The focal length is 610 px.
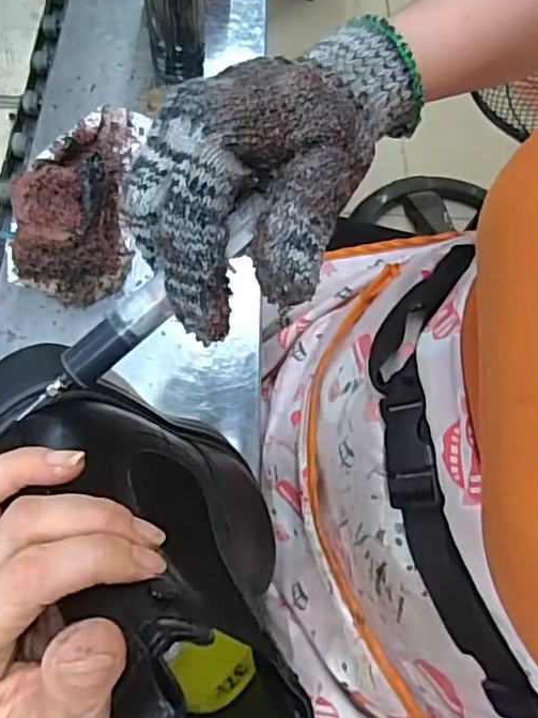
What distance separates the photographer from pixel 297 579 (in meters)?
0.486

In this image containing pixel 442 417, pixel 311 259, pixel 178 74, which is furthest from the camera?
pixel 178 74

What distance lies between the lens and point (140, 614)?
0.683 feet

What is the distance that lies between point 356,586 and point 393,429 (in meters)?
0.100

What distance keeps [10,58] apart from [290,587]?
58.6cm

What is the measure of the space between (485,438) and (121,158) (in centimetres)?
43.1

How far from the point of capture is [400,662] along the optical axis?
39.2 cm

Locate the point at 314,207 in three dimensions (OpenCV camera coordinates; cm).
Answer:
(1.7, -5.8, 22.3)

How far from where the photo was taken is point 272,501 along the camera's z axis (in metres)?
0.505

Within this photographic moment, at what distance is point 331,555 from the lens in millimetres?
412

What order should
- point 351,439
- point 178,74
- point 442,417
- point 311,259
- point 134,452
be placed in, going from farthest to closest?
point 178,74 → point 351,439 → point 442,417 → point 134,452 → point 311,259

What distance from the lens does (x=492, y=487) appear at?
0.759 feet

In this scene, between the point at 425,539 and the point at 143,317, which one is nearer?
the point at 143,317

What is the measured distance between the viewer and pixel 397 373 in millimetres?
366

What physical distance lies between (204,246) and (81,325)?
315 mm

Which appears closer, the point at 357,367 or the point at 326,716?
the point at 357,367

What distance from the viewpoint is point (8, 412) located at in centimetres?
26.3

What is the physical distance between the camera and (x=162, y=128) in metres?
0.238

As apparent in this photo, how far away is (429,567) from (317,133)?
0.763 ft

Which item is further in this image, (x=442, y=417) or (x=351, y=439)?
(x=351, y=439)

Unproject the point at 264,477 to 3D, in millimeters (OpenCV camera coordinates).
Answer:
(-6, 82, 504)

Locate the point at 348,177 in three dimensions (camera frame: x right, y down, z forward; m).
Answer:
(0.031, -0.073, 0.235)

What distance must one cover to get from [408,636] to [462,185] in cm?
119.8
